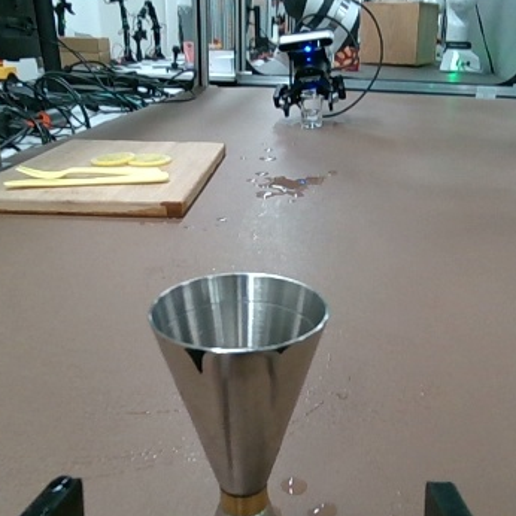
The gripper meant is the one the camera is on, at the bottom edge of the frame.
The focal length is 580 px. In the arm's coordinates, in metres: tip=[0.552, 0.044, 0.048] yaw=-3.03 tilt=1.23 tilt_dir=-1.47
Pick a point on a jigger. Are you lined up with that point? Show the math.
Jigger: at (239, 446)
Where the gripper would land if lowered straight down: (256, 491)
Gap right in the image ≈ -0.004 m
Gap up in the image ≈ -0.003 m
Image right, in the arm's axes = (cos(yaw), sin(yaw)) = (cos(-3.03), sin(-3.03)) = (-0.994, -0.111)
Image up, in the arm's axes = (-sin(yaw), cos(yaw)) = (0.111, -0.994)
Move = gap right × image right + gap up × image up = -0.004 × (-0.994, -0.111) + (-0.003) × (0.111, -0.994) = (0.004, 0.003) m
Goal = tip + move = (0.552, 0.044) + (0.004, 0.003) = (0.556, 0.047) m
Length of the move = √(0.004² + 0.003²) = 0.005 m
Lined up (within 0.02 m)? 0.005 < 0.02, so yes
